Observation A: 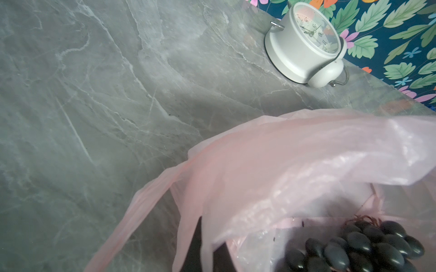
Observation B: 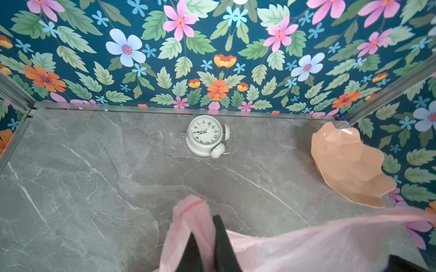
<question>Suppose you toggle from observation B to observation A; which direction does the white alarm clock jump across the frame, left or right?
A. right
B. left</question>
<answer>A</answer>
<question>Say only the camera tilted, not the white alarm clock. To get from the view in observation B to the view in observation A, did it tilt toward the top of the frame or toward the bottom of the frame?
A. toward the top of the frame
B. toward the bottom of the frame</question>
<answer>B</answer>
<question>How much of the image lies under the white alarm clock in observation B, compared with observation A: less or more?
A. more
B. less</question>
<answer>B</answer>
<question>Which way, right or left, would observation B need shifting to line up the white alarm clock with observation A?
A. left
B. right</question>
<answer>B</answer>
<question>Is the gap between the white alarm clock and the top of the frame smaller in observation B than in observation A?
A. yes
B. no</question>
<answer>B</answer>
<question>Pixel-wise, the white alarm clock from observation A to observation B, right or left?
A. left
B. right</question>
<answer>A</answer>
